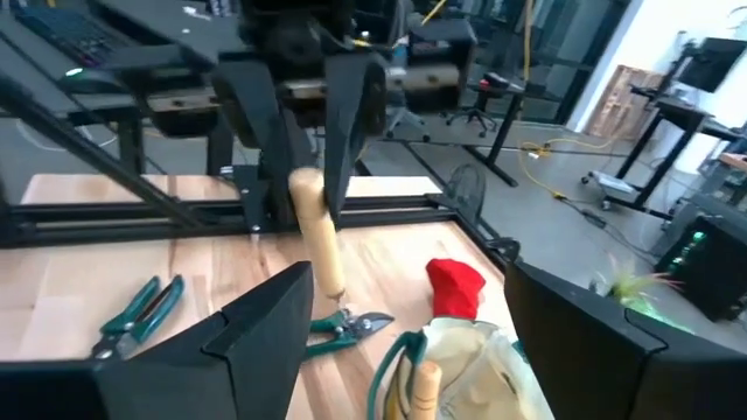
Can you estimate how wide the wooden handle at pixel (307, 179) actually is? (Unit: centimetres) The real-world width of the wooden handle at pixel (307, 179) is close to 1.6 cm.
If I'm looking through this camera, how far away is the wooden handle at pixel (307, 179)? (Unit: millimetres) The z-distance from the camera to the wooden handle at pixel (307, 179) is 170 mm.
